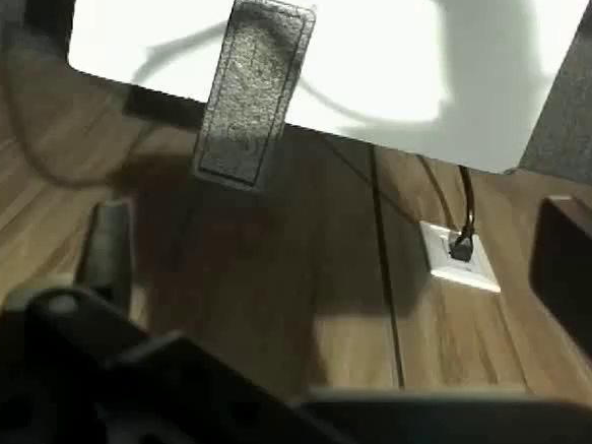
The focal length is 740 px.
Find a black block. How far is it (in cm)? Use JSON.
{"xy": [255, 89], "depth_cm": 45.3}
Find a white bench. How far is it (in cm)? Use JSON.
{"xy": [365, 24], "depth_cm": 45.5}
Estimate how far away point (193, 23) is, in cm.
47.6
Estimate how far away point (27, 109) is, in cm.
117.1
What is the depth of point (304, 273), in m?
0.855
